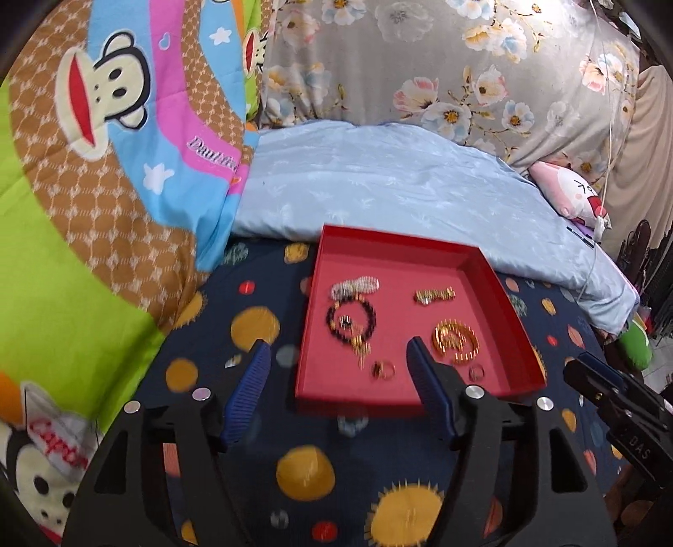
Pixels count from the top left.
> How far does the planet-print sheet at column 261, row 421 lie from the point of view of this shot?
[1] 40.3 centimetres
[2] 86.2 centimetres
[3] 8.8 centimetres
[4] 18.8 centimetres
4
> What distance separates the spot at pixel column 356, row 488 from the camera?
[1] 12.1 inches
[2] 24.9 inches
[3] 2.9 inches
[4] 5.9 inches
4
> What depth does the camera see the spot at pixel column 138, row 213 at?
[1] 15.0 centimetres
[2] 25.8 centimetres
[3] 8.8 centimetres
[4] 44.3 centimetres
2
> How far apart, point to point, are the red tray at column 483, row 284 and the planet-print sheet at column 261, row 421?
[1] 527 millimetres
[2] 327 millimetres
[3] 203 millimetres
2
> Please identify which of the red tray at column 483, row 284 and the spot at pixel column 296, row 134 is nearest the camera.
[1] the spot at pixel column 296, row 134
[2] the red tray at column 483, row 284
2
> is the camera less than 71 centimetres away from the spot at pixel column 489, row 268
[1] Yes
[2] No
1
